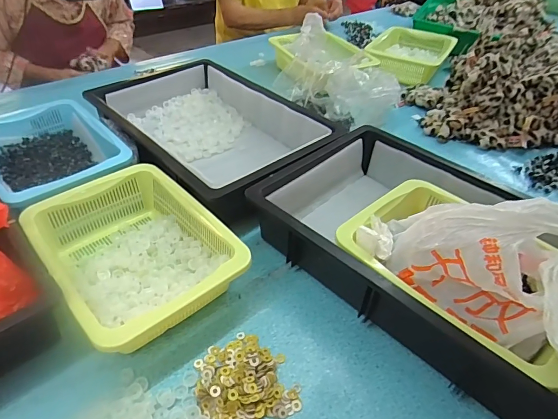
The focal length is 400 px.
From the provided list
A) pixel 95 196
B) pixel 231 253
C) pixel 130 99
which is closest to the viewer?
pixel 231 253

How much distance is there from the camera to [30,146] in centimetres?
76.1

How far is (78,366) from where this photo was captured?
0.454m

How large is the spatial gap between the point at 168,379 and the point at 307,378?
159 mm

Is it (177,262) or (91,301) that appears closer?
(91,301)

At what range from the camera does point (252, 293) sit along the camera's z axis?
552 millimetres

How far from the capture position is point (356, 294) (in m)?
0.505

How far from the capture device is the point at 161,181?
62.2 centimetres

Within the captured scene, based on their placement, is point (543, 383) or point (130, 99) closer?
point (543, 383)

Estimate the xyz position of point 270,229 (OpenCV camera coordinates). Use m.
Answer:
(-0.014, 0.030, 0.589)

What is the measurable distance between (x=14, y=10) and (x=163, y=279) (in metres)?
1.123

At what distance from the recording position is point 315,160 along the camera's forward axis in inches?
26.34

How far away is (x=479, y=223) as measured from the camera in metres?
0.428

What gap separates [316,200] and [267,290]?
0.199m

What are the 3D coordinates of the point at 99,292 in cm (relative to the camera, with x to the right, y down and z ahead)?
(-23.2, 10.7, 50.6)

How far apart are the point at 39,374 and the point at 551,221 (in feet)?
1.883

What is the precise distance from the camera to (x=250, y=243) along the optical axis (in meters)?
0.628

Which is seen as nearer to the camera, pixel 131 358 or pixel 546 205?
pixel 546 205

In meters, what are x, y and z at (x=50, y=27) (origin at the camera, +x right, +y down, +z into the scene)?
(-0.713, -0.568, 1.217)

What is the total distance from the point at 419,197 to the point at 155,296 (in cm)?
41.8

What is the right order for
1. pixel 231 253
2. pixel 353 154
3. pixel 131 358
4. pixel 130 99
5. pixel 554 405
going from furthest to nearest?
1. pixel 130 99
2. pixel 353 154
3. pixel 231 253
4. pixel 131 358
5. pixel 554 405

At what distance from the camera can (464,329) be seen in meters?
0.423

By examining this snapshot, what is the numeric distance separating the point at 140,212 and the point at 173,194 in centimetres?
9.1
